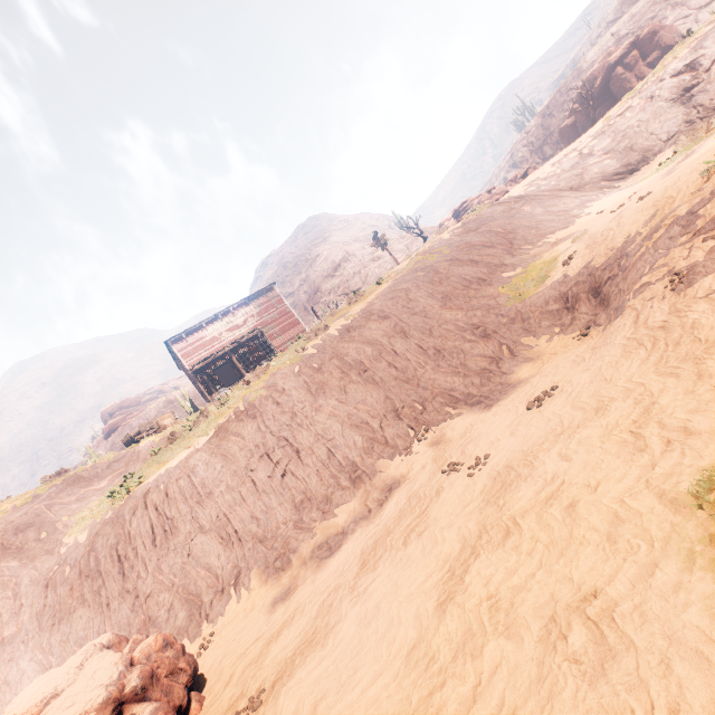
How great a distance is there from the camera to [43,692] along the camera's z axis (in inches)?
245

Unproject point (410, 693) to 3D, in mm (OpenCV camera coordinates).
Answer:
(534, 3380, 3600)

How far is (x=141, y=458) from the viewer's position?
19375 millimetres

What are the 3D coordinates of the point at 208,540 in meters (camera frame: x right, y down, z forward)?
(-4.53, 5.54, 10.85)

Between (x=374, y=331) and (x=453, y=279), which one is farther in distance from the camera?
(x=453, y=279)

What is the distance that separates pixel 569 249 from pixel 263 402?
12.4 m

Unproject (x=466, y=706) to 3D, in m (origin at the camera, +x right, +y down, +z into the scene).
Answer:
(0.95, 3.06, 3.13)

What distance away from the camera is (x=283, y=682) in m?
5.27

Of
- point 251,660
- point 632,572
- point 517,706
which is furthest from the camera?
point 251,660

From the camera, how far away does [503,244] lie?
674 inches

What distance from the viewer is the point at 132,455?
19672 millimetres

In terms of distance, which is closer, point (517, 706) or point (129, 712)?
point (517, 706)

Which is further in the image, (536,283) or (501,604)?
(536,283)

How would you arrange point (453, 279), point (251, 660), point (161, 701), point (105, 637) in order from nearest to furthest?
point (161, 701)
point (251, 660)
point (105, 637)
point (453, 279)

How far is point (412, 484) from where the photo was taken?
8797 mm

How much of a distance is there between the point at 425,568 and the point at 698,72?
105 ft

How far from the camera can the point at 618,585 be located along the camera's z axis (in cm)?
312

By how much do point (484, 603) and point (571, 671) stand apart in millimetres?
1217

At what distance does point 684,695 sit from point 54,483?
24.1m

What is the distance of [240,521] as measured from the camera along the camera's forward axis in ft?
36.3

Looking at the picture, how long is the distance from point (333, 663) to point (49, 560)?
45.4ft

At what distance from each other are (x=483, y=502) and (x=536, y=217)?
17027 mm

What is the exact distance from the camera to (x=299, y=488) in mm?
11328
